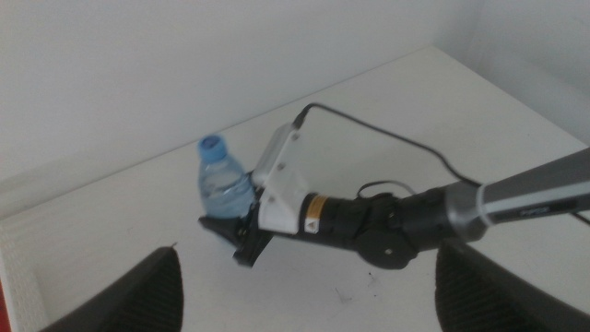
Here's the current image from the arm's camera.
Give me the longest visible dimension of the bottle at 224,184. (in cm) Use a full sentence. In real life, the bottle at 224,184 is about 9.8 centimeters long.
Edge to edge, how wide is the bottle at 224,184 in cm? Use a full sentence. The true width of the bottle at 224,184 is 5.2 centimeters.
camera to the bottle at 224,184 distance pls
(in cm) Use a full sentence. The bottle at 224,184 lies at roughly 45.5 centimeters from the camera.
